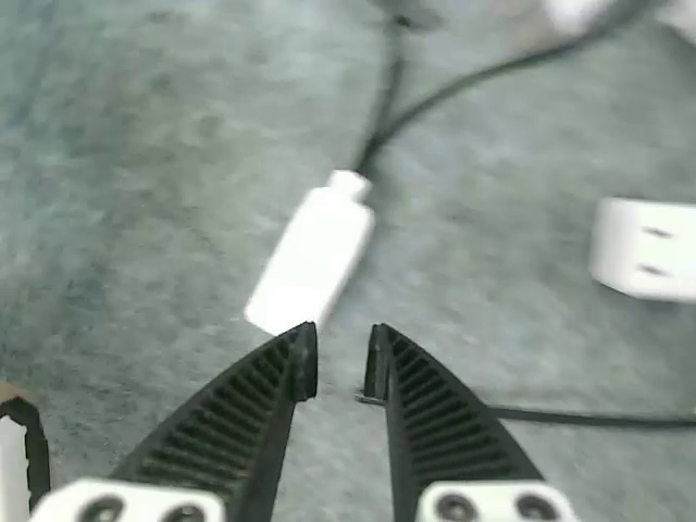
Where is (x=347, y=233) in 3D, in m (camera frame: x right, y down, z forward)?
(-0.004, -0.009, 0.157)

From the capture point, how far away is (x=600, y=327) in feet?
0.593

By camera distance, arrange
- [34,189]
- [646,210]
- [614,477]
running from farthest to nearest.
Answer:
[614,477] > [34,189] > [646,210]

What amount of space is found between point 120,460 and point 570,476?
0.597 ft

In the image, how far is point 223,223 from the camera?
0.578 feet

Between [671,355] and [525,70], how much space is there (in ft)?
0.383

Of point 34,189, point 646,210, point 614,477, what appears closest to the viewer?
point 646,210

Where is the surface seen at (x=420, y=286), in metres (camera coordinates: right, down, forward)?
(0.023, 0.009, 0.179)

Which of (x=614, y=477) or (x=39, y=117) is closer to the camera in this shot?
(x=39, y=117)

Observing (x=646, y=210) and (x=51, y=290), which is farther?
(x=51, y=290)

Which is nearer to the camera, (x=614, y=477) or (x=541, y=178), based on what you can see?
(x=541, y=178)

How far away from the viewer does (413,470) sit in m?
0.084

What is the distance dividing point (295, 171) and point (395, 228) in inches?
1.60

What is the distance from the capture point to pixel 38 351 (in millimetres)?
190

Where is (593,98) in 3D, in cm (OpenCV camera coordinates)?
(7.7, -5.4, 16.3)

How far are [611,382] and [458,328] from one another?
62 millimetres

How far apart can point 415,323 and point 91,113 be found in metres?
0.135

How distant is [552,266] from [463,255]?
0.105 feet

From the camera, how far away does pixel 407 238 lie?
17.5cm

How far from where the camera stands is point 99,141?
6.73 inches

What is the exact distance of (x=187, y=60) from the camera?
6.45 inches

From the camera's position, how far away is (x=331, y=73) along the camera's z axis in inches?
6.44

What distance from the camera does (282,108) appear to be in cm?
16.7
